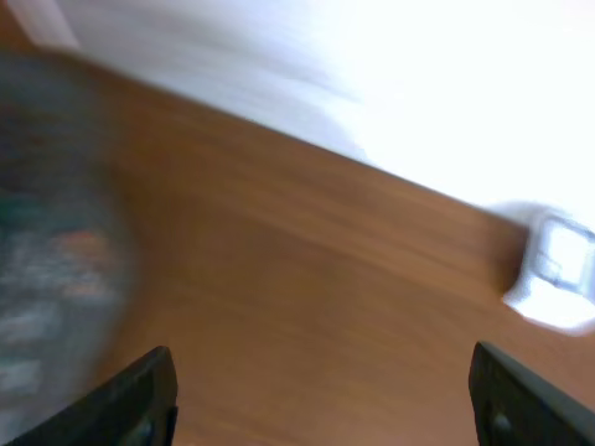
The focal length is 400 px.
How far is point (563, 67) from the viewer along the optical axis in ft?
1.249

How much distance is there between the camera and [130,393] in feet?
0.249

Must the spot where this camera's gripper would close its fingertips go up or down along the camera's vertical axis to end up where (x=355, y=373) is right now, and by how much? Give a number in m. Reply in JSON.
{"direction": "down", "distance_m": 0.151}

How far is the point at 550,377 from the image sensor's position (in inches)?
19.78

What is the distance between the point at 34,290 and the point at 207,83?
36.4 cm

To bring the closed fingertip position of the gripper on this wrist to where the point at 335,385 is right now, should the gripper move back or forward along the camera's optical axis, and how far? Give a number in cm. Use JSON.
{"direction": "forward", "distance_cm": 38.7}

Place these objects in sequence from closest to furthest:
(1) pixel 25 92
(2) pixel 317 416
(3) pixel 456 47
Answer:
1. (3) pixel 456 47
2. (2) pixel 317 416
3. (1) pixel 25 92

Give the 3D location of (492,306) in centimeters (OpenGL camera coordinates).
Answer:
(27.1, -11.6, -53.8)

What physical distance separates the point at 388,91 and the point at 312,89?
0.107 meters

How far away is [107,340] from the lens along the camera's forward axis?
0.486 metres

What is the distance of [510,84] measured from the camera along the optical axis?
0.421 m

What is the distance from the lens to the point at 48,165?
22.77 inches

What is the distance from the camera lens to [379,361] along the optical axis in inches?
19.60

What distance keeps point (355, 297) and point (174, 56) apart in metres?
0.436

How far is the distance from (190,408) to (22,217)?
28.4cm

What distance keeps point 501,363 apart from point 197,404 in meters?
0.450

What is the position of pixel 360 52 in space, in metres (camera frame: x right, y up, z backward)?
(0.074, 0.200, -0.467)

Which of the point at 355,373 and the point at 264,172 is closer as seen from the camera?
the point at 355,373

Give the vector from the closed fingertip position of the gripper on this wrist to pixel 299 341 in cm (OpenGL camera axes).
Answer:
(-0.3, -11.3, -40.7)

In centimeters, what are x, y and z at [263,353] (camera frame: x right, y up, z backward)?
(-4.0, -15.9, -49.3)

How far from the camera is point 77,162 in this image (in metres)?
0.585

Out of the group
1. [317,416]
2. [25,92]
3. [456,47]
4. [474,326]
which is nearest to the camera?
[456,47]

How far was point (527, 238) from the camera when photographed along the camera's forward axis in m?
0.587

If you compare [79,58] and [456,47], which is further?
[79,58]

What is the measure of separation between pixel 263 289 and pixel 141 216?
0.194 meters

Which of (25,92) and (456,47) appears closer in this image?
(456,47)

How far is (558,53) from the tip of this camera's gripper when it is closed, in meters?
0.423
